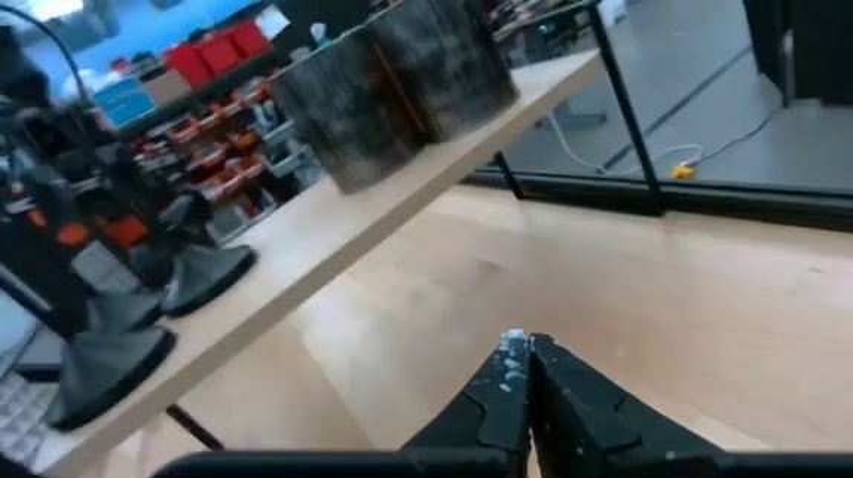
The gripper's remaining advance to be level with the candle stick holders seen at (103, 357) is 11.5 cm.
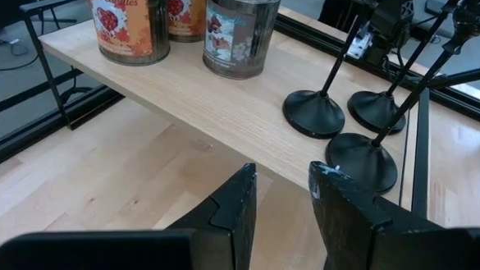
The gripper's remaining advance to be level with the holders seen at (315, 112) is 16.0 cm.
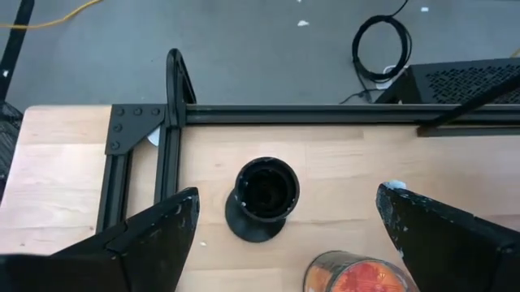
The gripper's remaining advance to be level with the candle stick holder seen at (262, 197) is 4.2 cm.
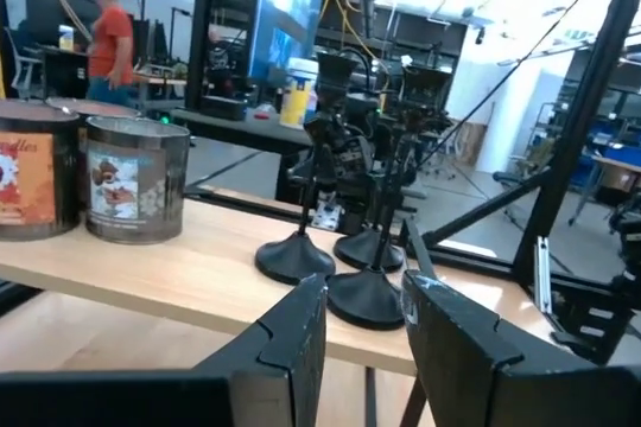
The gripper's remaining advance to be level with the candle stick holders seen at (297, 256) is 17.8 cm.
